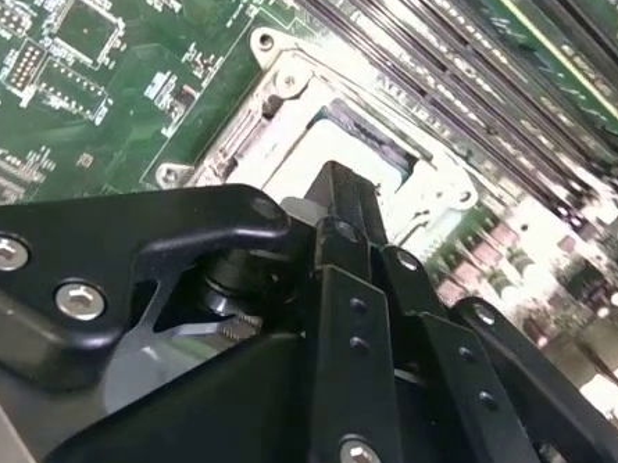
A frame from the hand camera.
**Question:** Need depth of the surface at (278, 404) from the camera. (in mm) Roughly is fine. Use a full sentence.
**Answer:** From the lens, the surface at (278, 404) is about 75 mm away.

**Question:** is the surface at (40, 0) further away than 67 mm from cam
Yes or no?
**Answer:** yes

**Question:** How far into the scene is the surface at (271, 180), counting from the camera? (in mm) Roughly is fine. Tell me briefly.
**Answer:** The depth of the surface at (271, 180) is 191 mm.

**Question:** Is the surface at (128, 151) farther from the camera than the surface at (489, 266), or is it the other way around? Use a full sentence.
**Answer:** Measured from the camera, the farther of the surface at (128, 151) and the surface at (489, 266) is the surface at (489, 266).

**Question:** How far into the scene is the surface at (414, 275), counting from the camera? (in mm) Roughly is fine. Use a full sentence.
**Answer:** The camera sees the surface at (414, 275) at a depth of 123 mm.

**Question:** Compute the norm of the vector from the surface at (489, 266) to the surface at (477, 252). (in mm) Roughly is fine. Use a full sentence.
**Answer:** A string stretched from the surface at (489, 266) to the surface at (477, 252) would measure 11 mm.

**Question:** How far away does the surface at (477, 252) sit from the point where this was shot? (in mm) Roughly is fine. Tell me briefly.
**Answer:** The scene depth at the surface at (477, 252) is 223 mm.

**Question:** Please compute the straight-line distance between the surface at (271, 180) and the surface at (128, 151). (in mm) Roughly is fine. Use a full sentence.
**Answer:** The direct distance between the surface at (271, 180) and the surface at (128, 151) works out to 50 mm.

